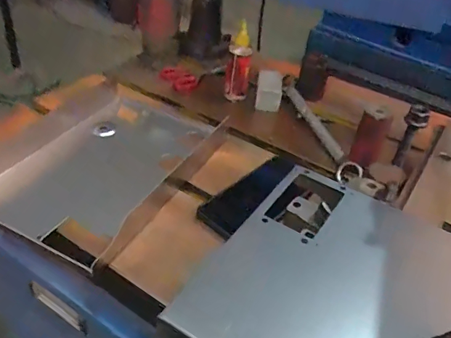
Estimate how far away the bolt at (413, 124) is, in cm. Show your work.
Edge pixels: (420, 104), (399, 167)
Actual size ~ 7.9 cm
Apparent size = sqrt((420 - 399)**2 + (167 - 104)**2) = 66 px
Focal length ~ 430 px
Depth = focal length * actual size / apparent size = 430 * 7.9 / 66 = 51.5 cm
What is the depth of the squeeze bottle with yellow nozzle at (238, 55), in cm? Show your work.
Edge pixels: (244, 19), (233, 101)
Actual size ~ 14.0 cm
Apparent size = sqrt((244 - 233)**2 + (101 - 19)**2) = 83 px
Depth = focal length * actual size / apparent size = 430 * 14.0 / 83 = 72.5 cm
